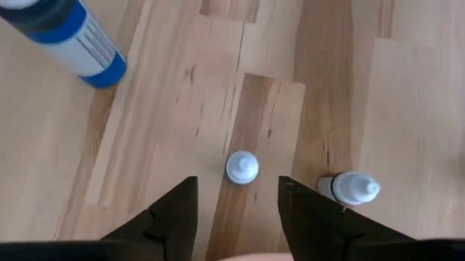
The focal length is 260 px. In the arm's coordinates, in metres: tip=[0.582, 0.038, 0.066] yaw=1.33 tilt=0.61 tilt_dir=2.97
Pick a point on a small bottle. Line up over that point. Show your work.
Small bottle: pixel (241, 167)
Going straight down, the gripper lands at: (236, 193)
Offset right in the picture ≈ 0.001 m
Offset up in the picture ≈ 0.010 m
Picture right, in the arm's axes = (cos(yaw), sin(yaw)) = (cos(1.33), sin(1.33)) = (0.238, 0.971)
Picture up, in the arm's axes = (-sin(yaw), cos(yaw)) = (-0.971, 0.238)
Move = offset right · picture right + offset up · picture up = 0.001 · (0.238, 0.971) + 0.010 · (-0.971, 0.238) = (-0.009, 0.003) m
New position = tip + move = (0.582, 0.038) + (-0.009, 0.003) = (0.573, 0.041) m
Distance to move = √((-0.009)² + 0.003²) = 0.009 m
Lined up already (within 0.02 m)? 0.009 < 0.02, so yes
